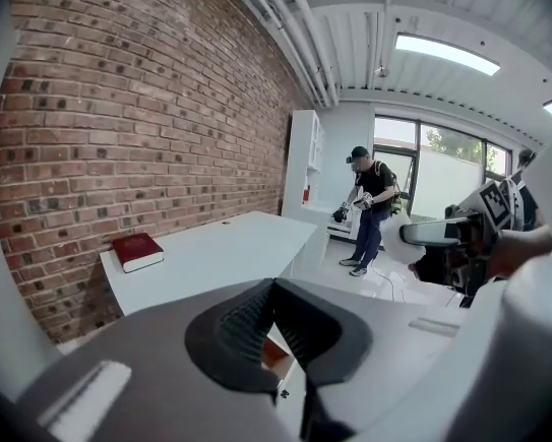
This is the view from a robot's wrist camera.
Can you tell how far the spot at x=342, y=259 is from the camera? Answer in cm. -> 221.9 cm
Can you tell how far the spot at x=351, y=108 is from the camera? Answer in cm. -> 227.0 cm
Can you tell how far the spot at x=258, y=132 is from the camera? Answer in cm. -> 120.1 cm
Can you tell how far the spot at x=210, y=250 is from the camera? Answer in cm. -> 66.3 cm
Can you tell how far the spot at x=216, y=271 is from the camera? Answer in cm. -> 52.9 cm
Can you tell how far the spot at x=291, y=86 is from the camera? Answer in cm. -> 149.3 cm
